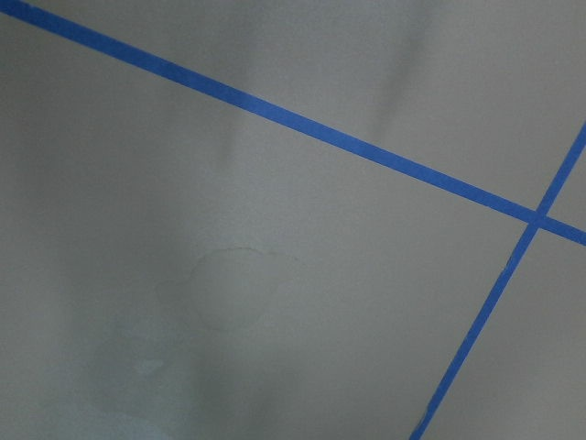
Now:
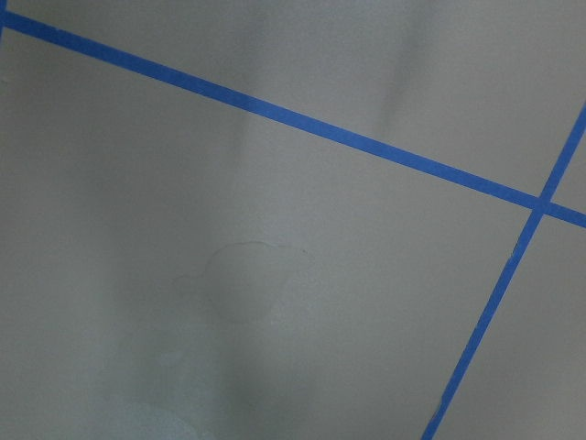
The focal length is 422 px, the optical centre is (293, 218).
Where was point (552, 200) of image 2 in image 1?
[548, 214]
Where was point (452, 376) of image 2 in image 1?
[438, 386]
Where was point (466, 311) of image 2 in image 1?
[456, 322]
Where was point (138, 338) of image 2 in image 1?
[114, 346]
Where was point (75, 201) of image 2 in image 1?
[48, 198]
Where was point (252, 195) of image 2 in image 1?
[243, 199]
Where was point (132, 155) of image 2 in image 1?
[113, 151]
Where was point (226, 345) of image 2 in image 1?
[209, 354]
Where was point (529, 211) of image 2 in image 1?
[525, 224]
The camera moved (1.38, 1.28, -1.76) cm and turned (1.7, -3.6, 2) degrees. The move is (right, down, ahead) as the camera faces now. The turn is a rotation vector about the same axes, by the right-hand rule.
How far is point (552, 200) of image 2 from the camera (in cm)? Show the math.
In image 1: (548, 214)
Lens distortion: small
Without the rotation = (548, 214) rotated by (-1.7, 3.6, -2) degrees = (586, 217)
Shift in x = 586 - 552 = 34 px
Pixels from centre = 586 - 293 = 293 px
Depth = (focal length * move right - pixels from centre * move ahead) / shift = (422 * 1.38 - 293 * (-1.76)) / 34 = (582.36 - (-515.68)) / 34 = 1098.04 / 34 = 32.3 cm
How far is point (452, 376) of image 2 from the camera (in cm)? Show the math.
In image 1: (438, 386)
Lens distortion: small
Without the rotation = (438, 386) rotated by (-1.7, 3.6, -2) degrees = (477, 399)
Shift in x = 477 - 452 = 25 px
Pixels from centre = 477 - 293 = 184 px
Depth = (focal length * move right - pixels from centre * move ahead) / shift = (422 * 1.38 - 184 * (-1.76)) / 25 = (582.36 - (-323.84)) / 25 = 906.2 / 25 = 36.2 cm
